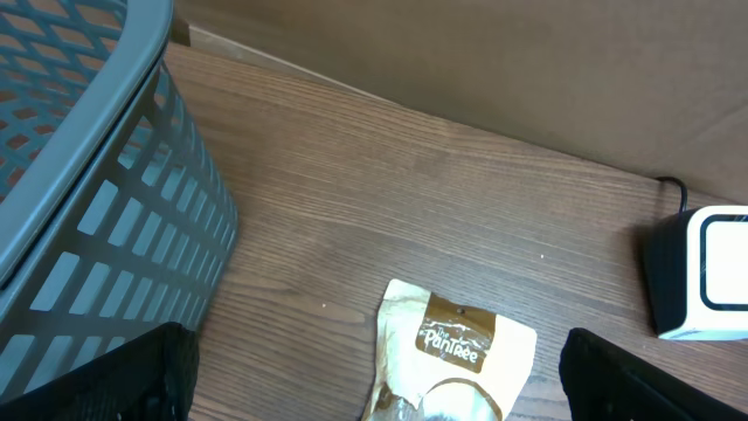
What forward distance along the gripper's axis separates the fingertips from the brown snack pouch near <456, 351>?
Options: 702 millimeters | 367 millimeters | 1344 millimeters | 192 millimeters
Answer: 192 millimeters
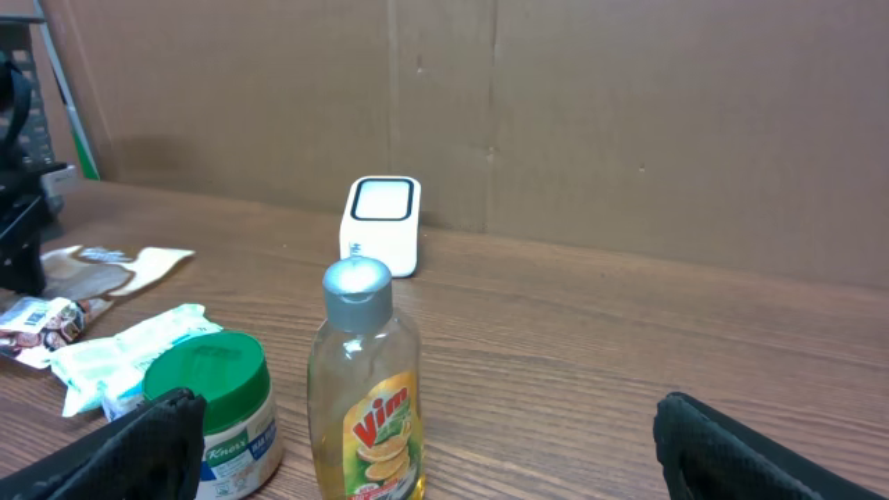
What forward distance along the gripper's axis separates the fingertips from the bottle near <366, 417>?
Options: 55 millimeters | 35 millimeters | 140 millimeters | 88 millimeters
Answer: 88 millimeters
